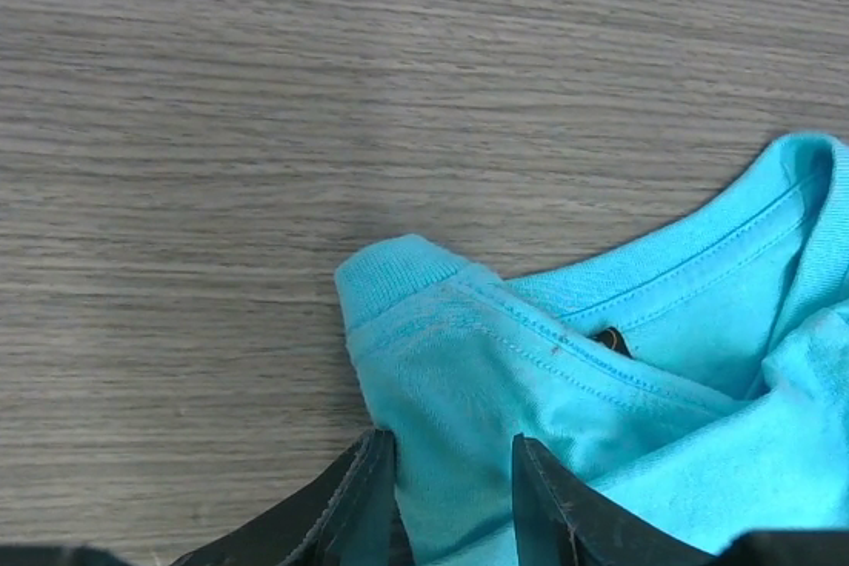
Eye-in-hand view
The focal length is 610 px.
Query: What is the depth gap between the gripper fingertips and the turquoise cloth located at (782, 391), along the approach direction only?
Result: 21 mm
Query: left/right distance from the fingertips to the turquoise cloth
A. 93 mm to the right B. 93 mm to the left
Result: A
